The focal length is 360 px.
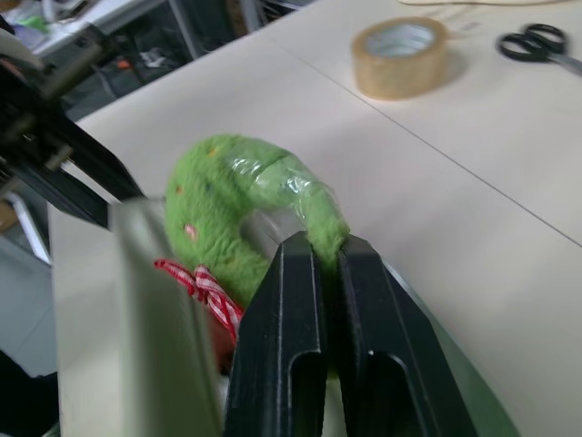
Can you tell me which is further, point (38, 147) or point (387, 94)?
point (387, 94)

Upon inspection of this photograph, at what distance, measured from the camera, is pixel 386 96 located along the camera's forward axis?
38.7 cm

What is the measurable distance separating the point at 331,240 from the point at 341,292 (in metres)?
0.016

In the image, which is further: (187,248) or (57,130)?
(57,130)

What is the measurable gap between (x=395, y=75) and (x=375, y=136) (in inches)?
2.87

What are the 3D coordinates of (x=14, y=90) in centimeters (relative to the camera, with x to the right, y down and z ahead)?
(-11.6, -5.5, 15.3)

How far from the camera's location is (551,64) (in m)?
0.352

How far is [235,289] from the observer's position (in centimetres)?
10.4

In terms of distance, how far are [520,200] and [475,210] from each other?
1.33 inches

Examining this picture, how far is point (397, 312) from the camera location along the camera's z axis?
6.3 cm

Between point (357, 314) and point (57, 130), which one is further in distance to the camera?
point (57, 130)

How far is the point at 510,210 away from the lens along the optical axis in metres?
0.265

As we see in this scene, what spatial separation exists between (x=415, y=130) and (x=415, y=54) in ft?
0.262

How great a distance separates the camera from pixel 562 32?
1.197 ft

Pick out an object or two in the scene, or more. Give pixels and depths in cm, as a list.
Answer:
- green plush keychain (238, 209): 10.9 cm

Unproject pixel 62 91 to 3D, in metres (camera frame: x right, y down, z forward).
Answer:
(-0.104, -0.060, 0.166)

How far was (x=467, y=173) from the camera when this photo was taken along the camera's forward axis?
0.971ft

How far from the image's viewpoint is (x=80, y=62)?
6.54 inches
